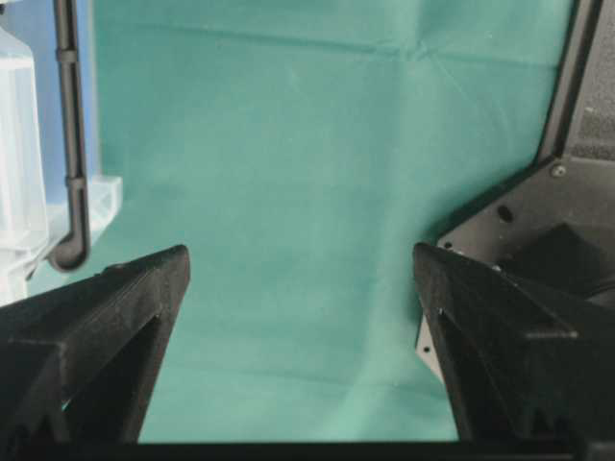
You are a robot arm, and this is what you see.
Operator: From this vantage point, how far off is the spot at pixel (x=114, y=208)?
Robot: about 39.7 centimeters
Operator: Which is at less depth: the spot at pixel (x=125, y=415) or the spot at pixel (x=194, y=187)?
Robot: the spot at pixel (x=125, y=415)
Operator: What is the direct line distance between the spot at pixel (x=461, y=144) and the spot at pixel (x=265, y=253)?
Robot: about 14.6 centimeters
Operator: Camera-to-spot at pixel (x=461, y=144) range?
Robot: about 38.9 centimeters
